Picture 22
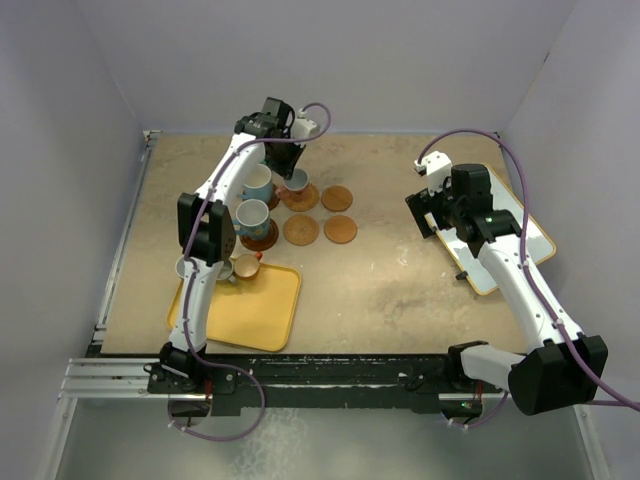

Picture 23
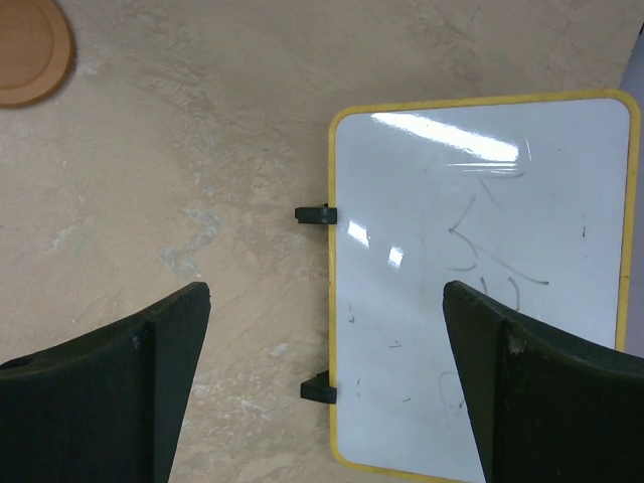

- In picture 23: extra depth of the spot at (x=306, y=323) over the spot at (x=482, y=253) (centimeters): 5.8
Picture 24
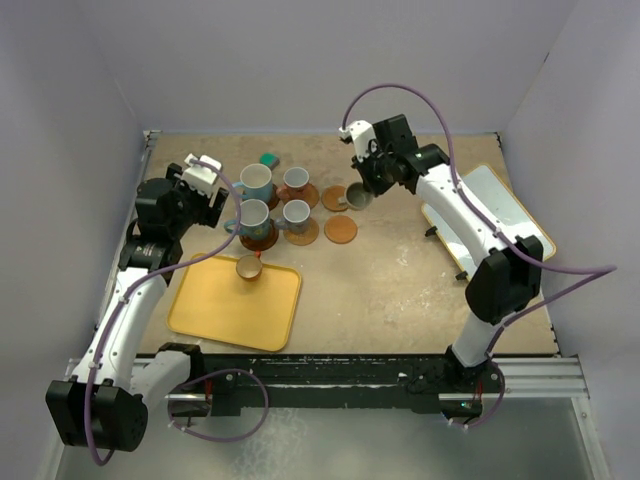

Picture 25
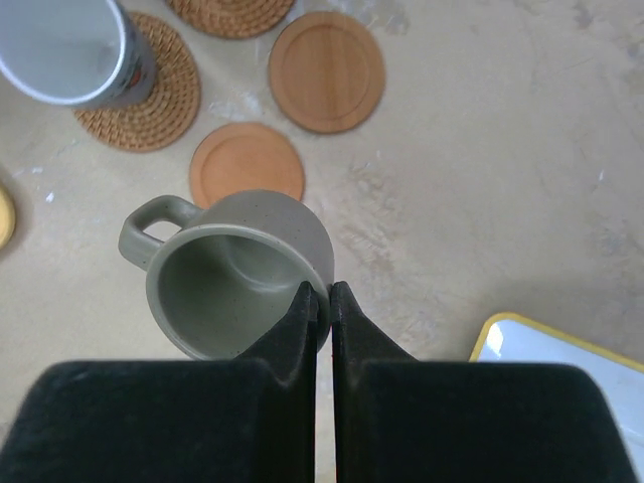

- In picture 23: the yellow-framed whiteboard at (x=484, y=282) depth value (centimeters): 29.1
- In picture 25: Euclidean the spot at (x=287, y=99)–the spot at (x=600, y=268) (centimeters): 32.8
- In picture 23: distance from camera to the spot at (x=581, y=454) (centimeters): 7.1
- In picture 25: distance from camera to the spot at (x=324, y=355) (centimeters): 10.4
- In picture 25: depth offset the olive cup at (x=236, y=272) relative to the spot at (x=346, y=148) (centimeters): -14.5
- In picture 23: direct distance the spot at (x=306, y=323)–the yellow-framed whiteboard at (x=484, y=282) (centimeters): 15.2
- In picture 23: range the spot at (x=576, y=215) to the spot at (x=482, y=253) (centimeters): 6.6
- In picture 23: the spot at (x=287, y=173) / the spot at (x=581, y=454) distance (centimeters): 29.0
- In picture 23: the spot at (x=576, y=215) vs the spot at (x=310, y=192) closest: spot at (x=576, y=215)
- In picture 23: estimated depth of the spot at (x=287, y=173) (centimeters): 33.2
